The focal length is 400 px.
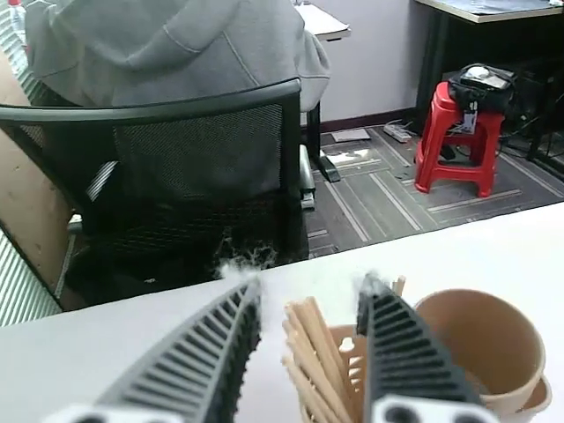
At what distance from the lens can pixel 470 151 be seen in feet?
5.753

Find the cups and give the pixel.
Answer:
(481, 340)

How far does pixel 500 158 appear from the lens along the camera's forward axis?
73.46 inches

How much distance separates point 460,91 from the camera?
1.332 meters

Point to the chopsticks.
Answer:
[314, 352]

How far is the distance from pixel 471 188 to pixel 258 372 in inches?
62.42

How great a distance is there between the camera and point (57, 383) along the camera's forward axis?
0.401 meters

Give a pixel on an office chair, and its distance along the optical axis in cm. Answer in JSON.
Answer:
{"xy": [176, 167], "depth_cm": 69.4}

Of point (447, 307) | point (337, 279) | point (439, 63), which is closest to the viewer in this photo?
point (447, 307)

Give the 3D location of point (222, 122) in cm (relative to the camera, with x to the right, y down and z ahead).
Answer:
(-8.2, -13.4, 63.5)

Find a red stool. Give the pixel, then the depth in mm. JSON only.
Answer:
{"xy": [438, 120], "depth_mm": 1463}

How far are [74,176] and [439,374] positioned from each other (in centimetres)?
72.0

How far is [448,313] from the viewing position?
0.891ft

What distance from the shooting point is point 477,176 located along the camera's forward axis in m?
1.617

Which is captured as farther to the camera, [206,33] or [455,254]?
[206,33]

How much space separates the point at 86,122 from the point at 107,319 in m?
0.289

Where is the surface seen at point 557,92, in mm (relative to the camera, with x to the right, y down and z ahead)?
(1180, -479, 1664)

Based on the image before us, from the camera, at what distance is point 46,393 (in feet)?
1.291

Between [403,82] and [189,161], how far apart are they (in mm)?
1650

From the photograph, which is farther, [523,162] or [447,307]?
[523,162]

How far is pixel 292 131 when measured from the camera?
0.653 m
